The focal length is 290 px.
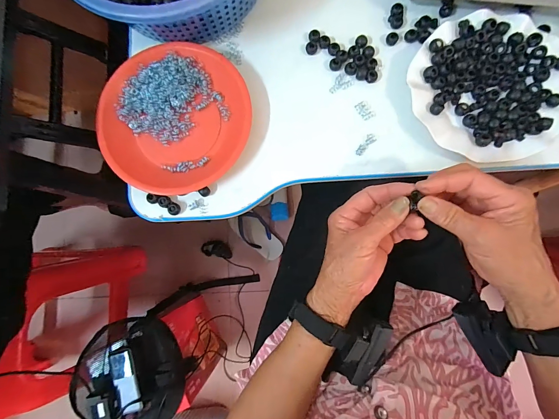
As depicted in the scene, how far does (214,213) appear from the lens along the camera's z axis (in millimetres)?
383

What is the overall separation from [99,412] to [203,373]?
0.788 ft

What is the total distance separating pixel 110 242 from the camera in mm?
1032

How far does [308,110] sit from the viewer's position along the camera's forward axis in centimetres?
38.9

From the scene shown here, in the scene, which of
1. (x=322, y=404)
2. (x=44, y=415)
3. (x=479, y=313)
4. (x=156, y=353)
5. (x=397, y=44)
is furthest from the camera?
(x=44, y=415)

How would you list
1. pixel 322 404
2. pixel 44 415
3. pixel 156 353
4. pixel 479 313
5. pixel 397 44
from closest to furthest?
1. pixel 479 313
2. pixel 322 404
3. pixel 397 44
4. pixel 156 353
5. pixel 44 415

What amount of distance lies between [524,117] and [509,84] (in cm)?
4.5

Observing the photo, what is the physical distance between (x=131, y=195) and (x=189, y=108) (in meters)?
0.138

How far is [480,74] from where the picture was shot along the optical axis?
1.181 ft

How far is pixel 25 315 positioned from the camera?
0.599 meters

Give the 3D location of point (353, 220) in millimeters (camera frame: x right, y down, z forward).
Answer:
(78, 11, 308)

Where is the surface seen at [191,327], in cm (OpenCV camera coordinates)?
(-24.7, 33.2, 82.0)

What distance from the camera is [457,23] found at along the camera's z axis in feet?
1.179

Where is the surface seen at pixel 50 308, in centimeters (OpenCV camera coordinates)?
(-80.3, 34.7, 102.1)

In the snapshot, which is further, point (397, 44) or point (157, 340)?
point (157, 340)

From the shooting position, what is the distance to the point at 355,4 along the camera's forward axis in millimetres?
397

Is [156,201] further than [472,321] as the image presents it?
Yes

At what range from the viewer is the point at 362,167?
373 mm

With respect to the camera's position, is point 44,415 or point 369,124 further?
point 44,415

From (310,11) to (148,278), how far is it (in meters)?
0.859

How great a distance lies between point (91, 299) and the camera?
1000 mm

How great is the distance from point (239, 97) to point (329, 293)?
26.2cm

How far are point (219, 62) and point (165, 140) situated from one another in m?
0.122
